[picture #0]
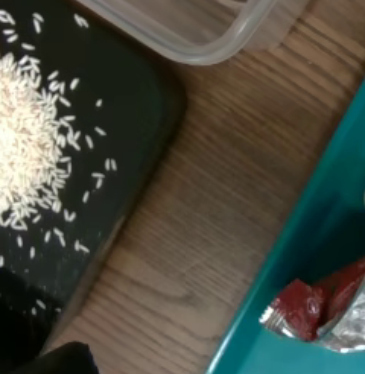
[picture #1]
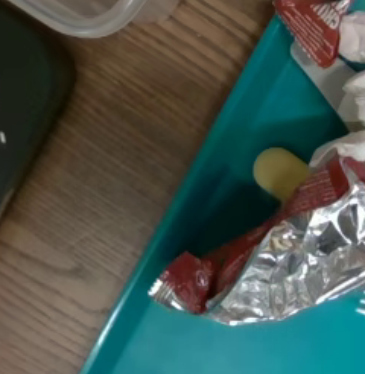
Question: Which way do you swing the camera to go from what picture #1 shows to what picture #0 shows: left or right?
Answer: left

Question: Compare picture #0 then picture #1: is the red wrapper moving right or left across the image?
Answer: left

